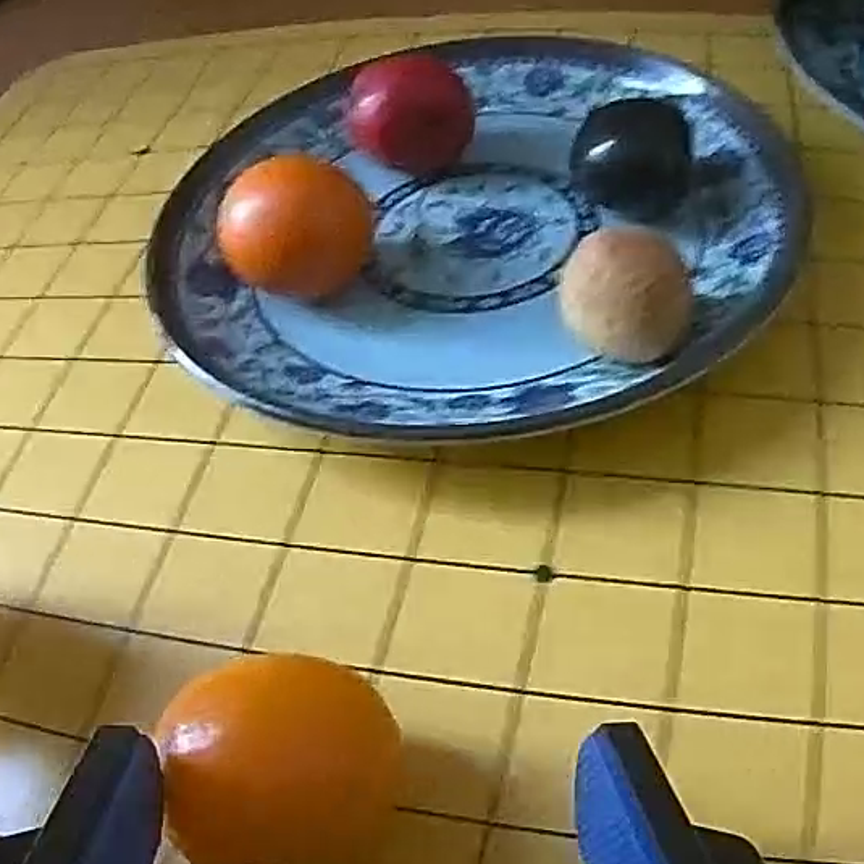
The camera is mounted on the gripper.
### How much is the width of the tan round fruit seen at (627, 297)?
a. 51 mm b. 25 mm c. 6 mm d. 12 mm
b

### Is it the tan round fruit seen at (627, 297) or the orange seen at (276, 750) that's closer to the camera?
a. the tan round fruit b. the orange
b

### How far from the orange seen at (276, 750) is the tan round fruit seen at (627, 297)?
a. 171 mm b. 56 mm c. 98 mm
c

